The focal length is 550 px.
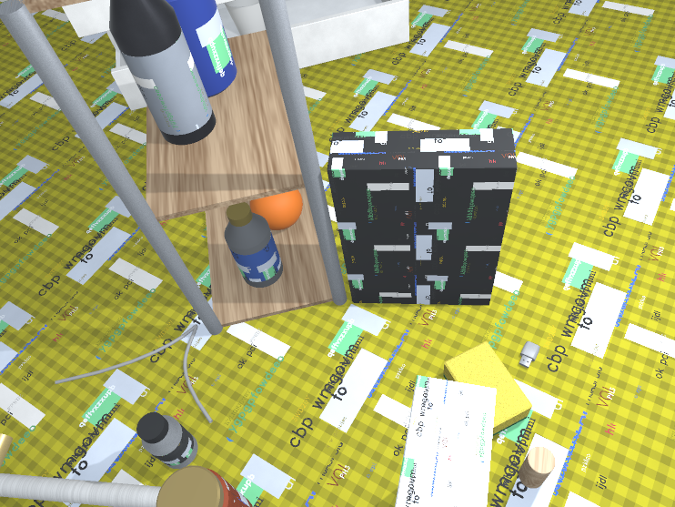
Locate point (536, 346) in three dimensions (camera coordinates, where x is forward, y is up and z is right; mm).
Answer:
(674, -114, 244)

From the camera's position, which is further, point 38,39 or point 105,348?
point 105,348

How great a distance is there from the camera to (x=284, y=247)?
2.667 ft

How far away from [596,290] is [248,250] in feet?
1.491

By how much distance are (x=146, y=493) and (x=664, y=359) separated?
24.39 inches

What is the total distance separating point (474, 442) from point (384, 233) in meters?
0.297

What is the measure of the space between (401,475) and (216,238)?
0.554 m

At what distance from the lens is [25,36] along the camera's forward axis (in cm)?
38.9

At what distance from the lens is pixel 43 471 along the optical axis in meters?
0.667

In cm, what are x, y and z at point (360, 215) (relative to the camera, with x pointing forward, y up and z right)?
(59.6, 4.1, 2.5)

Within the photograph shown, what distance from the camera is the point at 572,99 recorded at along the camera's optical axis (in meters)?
0.931

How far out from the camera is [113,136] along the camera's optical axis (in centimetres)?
101.8

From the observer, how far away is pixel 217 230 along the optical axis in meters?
0.847

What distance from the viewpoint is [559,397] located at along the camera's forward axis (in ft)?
2.110

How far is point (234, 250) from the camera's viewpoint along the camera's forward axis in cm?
71.2

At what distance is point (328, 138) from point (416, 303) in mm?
356

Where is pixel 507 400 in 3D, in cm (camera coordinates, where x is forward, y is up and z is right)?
(61.0, -16.4, 18.8)

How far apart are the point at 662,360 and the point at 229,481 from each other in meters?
0.529

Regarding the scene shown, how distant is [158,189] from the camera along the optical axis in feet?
1.926
